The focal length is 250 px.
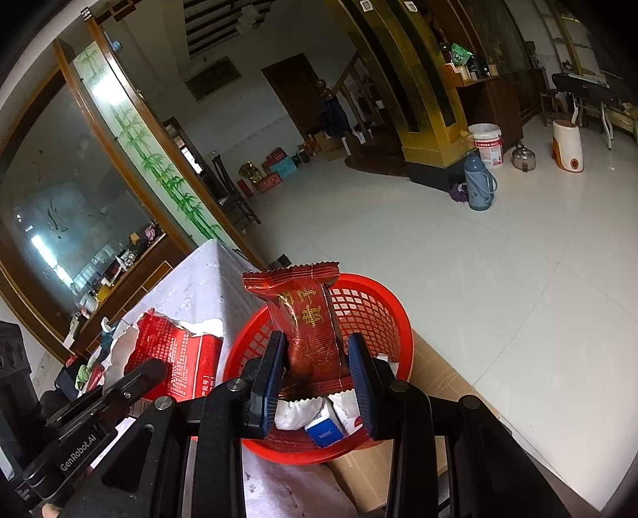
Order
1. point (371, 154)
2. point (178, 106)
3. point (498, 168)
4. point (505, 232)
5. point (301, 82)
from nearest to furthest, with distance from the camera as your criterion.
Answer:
point (505, 232)
point (498, 168)
point (371, 154)
point (178, 106)
point (301, 82)

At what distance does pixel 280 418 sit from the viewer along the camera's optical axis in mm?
226

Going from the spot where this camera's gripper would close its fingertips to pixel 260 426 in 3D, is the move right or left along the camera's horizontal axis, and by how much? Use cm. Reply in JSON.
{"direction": "left", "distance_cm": 1.9}

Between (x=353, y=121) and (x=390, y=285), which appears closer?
(x=390, y=285)

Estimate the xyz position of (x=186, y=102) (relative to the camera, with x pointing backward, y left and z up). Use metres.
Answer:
(-3.181, 2.321, 3.122)

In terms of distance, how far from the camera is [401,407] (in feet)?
0.224

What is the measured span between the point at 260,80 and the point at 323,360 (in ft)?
16.724

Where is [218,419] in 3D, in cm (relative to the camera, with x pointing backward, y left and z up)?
(-6.3, 3.0, -4.5)

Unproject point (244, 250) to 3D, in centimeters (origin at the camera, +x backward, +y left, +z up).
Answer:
(-133.1, 39.2, 13.2)

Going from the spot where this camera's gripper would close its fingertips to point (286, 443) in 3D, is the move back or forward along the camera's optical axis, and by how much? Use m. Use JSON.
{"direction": "forward", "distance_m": 0.077}

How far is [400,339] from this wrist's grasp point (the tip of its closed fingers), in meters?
0.092

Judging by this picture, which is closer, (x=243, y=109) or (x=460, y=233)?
(x=460, y=233)

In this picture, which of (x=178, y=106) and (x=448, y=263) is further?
(x=178, y=106)

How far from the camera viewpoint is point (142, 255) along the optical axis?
3.479 feet

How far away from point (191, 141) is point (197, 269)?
424.4 cm

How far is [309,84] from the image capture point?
3.745m

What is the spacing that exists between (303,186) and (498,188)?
2.489 metres

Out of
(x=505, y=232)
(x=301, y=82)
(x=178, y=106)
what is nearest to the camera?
(x=505, y=232)

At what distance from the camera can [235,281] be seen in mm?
610

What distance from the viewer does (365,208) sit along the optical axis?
2.005 metres

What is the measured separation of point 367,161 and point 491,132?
4.987 ft

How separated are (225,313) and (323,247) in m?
1.532

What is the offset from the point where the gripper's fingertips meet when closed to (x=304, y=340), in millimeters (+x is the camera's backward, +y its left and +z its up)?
(18, 6, 6)

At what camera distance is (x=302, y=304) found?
11.8 centimetres

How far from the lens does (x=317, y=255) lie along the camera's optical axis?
1.863 metres

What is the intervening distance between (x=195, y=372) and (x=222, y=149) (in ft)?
15.439

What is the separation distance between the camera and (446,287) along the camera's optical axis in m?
1.101
